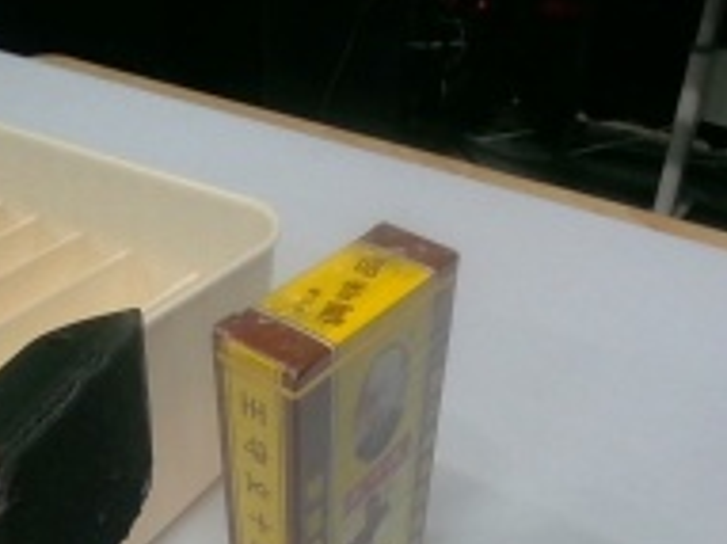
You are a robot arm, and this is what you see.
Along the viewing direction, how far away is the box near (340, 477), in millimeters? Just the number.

187

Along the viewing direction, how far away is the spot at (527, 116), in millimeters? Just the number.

2134

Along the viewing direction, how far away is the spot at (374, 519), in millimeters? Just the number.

212

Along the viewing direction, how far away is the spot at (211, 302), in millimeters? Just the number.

241

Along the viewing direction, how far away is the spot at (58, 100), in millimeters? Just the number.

618

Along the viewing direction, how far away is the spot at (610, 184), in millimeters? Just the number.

1942

